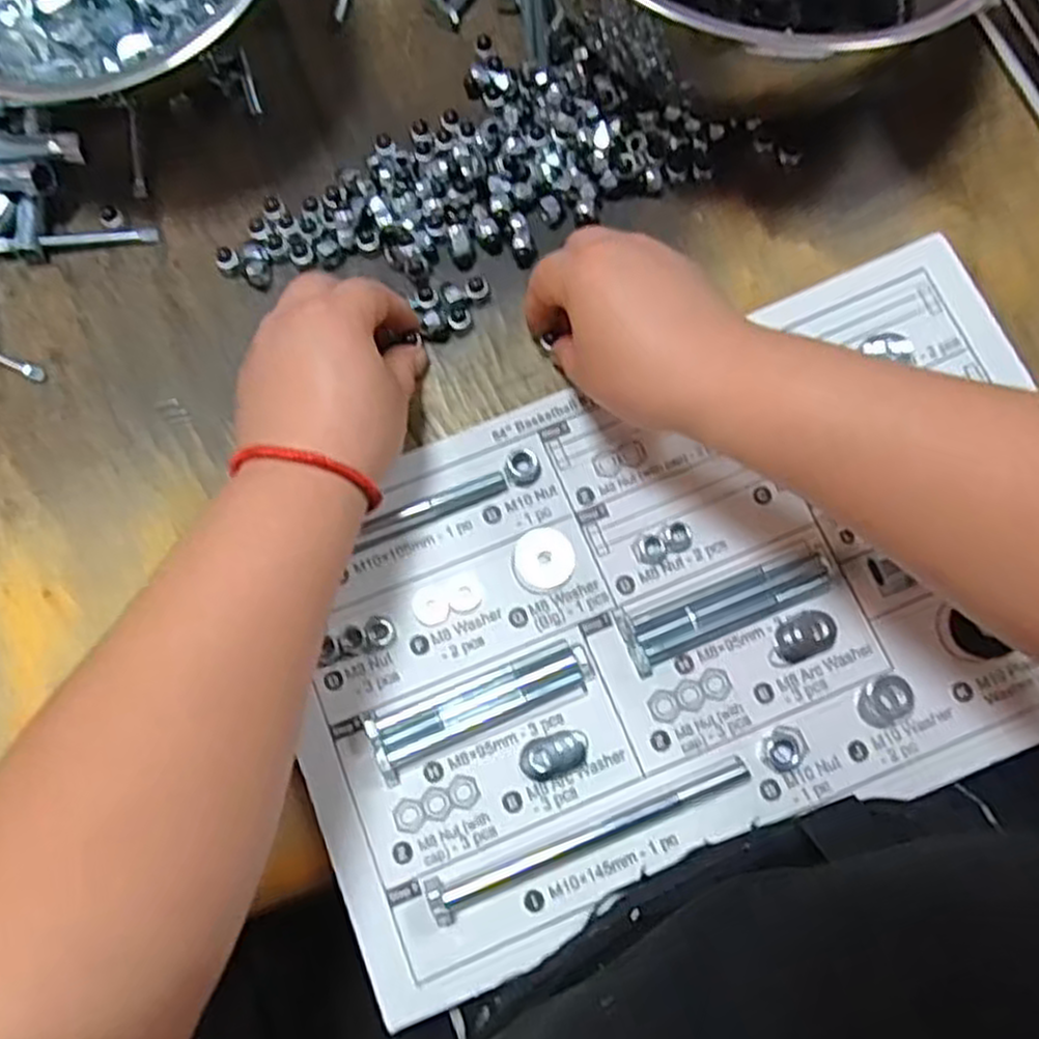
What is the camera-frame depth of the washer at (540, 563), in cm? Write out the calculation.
Edge pixels: (545, 527), (545, 592)
Actual size across the line of sight ≈ 3.2 cm
Apparent size = 592 - 527 = 65 px
Focal length ≈ 820 px
Depth = focal length * actual size / apparent size = 820 * 3.2 / 65 = 40.4 cm
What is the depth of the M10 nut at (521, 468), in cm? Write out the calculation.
Edge pixels: (523, 449), (523, 487)
Actual size across the line of sight ≈ 1.9 cm
Apparent size = 487 - 449 = 38 px
Depth = focal length * actual size / apparent size = 820 * 1.9 / 38 = 41.0 cm
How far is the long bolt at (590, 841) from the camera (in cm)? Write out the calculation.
Edge pixels: (433, 914), (744, 763)
Actual size across the line of sight ≈ 15.5 cm
Apparent size = sqrt((744 - 433)^2 + (914 - 763)^2) = 346 px
Depth = focal length * actual size / apparent size = 820 * 15.5 / 346 = 36.7 cm
